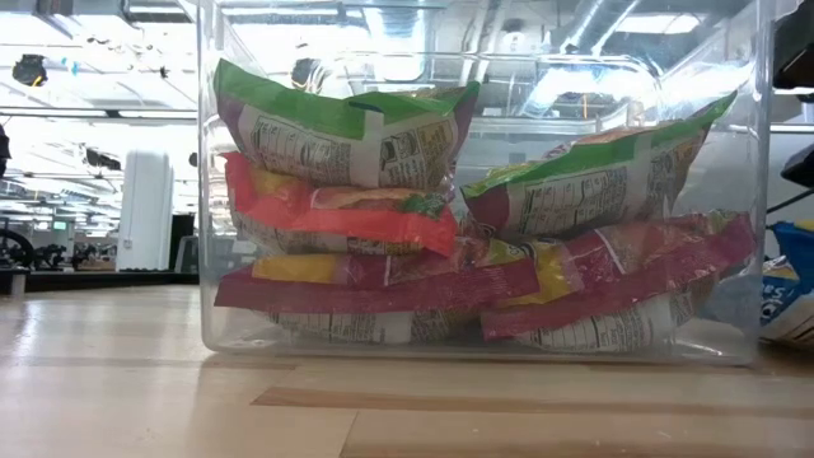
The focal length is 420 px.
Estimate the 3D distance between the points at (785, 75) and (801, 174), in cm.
9.0
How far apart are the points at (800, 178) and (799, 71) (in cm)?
9.2
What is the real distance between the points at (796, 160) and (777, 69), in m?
0.077
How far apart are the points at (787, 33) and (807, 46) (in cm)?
2.6
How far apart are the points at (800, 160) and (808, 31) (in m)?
0.095
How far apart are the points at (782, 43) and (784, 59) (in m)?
0.011
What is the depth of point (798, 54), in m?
0.209
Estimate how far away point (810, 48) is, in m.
0.202
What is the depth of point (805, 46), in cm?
20.4
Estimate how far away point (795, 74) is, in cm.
22.4
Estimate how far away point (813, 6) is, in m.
0.203
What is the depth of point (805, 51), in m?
0.204
